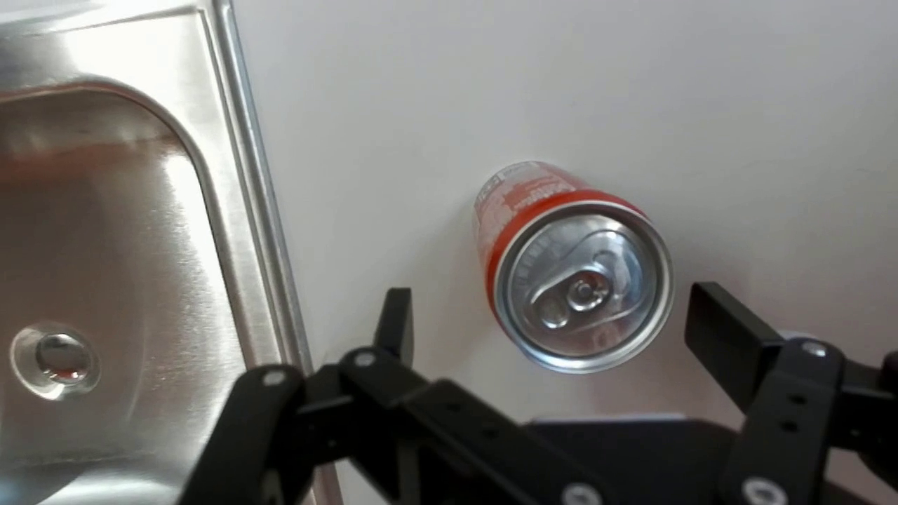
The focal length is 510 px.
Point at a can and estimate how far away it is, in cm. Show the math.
Position in the image: (572, 250)
Endpoints: (485, 283), (664, 243)
Apparent size = √((664 - 485)² + (283 - 243)²) = 183 px
Physical size ≈ 5.4 cm
Distance from the camera = focal length × physical size / apparent size = 510 × 5.4 / 183 = 15.0 cm
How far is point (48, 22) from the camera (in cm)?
23.0
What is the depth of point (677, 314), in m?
0.270
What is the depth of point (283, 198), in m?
0.254
